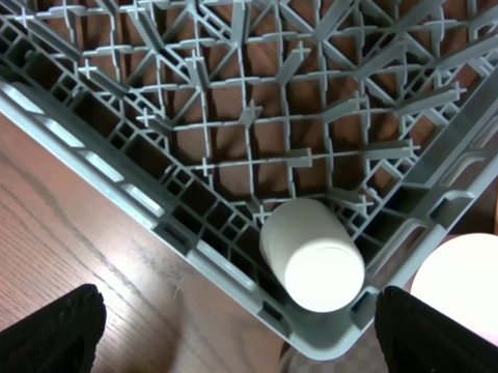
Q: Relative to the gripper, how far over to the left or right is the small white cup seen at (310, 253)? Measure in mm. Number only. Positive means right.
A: +52
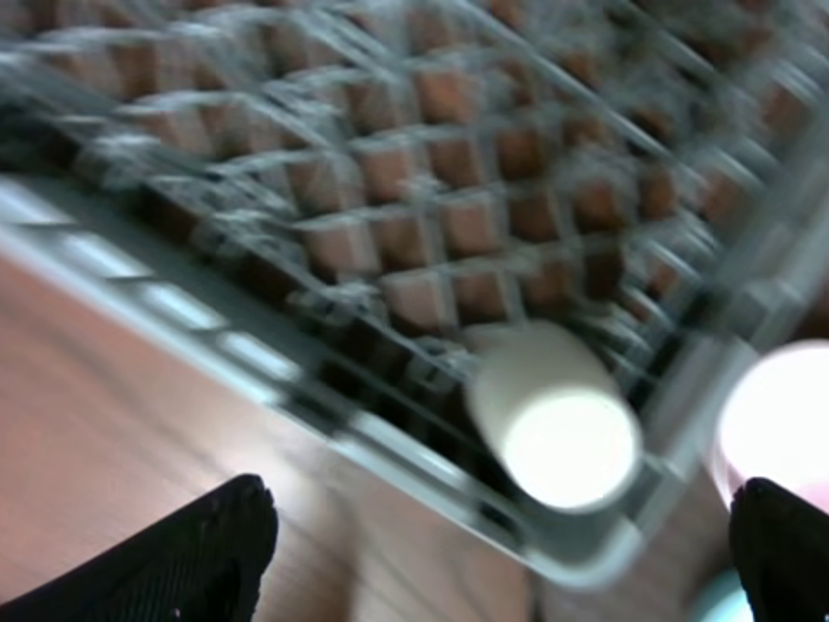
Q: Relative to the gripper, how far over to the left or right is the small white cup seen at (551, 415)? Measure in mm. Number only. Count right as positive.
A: +24
